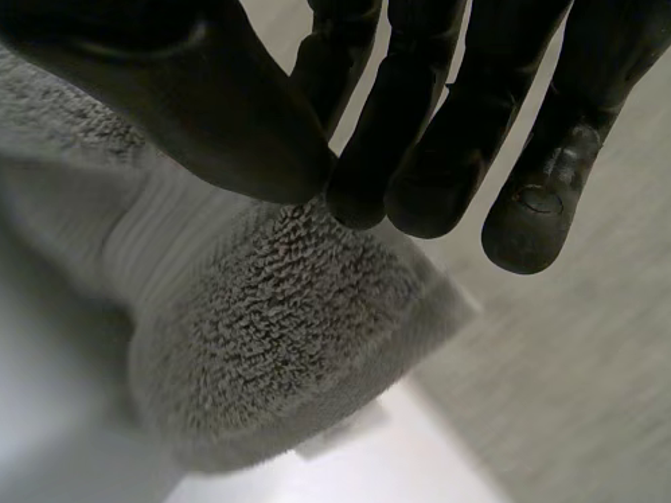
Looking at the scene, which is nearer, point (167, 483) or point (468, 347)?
point (167, 483)

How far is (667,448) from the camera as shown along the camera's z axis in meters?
0.607

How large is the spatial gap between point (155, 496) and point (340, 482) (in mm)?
182

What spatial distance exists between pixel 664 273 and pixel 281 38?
561 millimetres

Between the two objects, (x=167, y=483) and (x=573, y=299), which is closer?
(x=167, y=483)

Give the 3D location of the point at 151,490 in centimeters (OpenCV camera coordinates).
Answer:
(-11.0, 14.3, 31.4)

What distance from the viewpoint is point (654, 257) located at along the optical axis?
0.594m

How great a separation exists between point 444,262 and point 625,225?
216 millimetres

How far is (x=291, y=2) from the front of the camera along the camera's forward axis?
0.709 meters

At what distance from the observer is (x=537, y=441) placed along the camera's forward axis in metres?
0.656

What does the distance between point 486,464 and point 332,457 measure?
0.313 m

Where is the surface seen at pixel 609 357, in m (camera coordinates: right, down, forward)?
(0.331, 0.127, 0.619)

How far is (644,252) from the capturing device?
0.596 m

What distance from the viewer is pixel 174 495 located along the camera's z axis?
322 mm

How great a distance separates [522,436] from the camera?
2.172 ft

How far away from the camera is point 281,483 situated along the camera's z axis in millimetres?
391

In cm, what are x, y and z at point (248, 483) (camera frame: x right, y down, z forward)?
(-6.1, 16.3, 36.7)

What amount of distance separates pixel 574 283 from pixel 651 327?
100 mm

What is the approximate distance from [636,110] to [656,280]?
0.639ft

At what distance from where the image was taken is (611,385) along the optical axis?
0.621 metres
